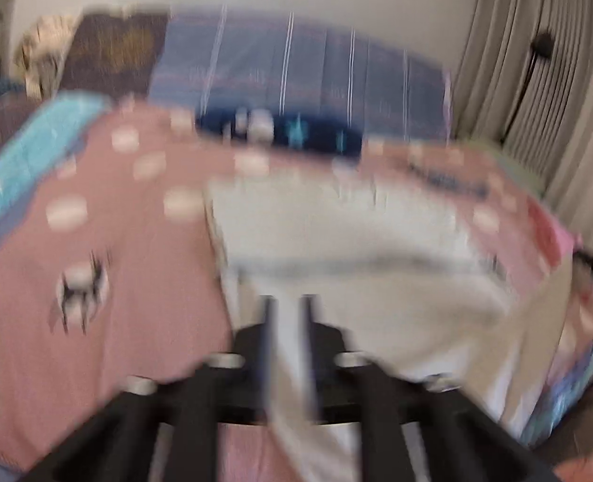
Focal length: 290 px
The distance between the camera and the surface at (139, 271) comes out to 0.27 m.
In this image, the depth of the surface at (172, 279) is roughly 0.28 m.
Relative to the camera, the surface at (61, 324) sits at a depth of 0.20 m.
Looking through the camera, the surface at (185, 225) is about 0.35 m away.
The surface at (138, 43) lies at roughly 0.87 m from the camera.
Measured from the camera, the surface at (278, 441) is 0.18 m away.
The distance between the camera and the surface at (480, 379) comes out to 0.24 m.
